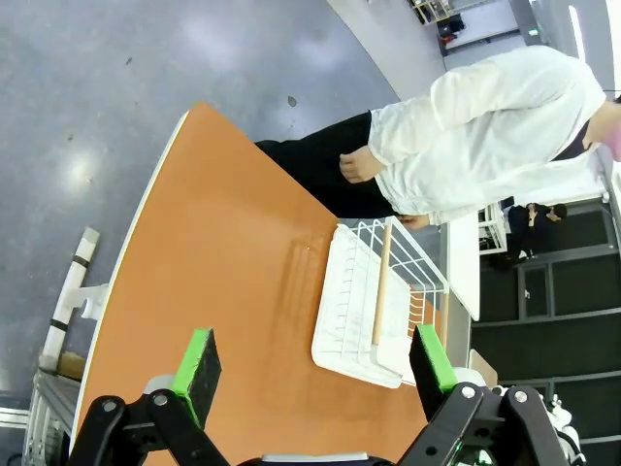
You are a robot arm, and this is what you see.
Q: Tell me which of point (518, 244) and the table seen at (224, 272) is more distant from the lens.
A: point (518, 244)
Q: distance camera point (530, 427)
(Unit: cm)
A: 7.5 cm
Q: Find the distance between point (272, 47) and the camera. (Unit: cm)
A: 183.6 cm
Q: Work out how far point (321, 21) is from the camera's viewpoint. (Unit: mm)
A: 2357 mm
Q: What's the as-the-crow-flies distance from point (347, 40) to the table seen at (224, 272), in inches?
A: 110.5 in
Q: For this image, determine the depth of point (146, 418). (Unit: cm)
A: 8.7 cm
